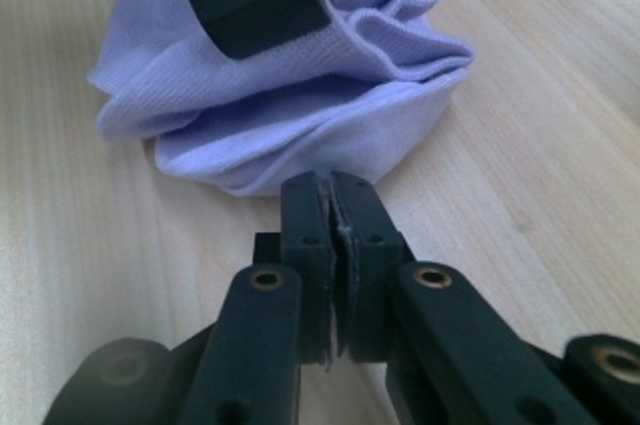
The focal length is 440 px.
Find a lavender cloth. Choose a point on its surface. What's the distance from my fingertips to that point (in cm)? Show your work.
Where the fingertips would meet: pixel (318, 217), depth ≈ 11.2 cm
Lavender cloth: pixel (328, 105), depth ≈ 9.6 cm
Ahead = object depth − fingertip depth = 9.6 − 11.2 = -1.6 cm
Right of the fingertips ≈ 0.1 cm
Down from the fingertips ≈ -2.6 cm
Total distance = √(ahead² + right² + down²) = √((-1.6)² + 0.1² + (-2.6)²) = 3.1 cm
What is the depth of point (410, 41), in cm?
10.5
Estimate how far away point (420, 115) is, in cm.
10.0
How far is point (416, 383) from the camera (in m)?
0.064
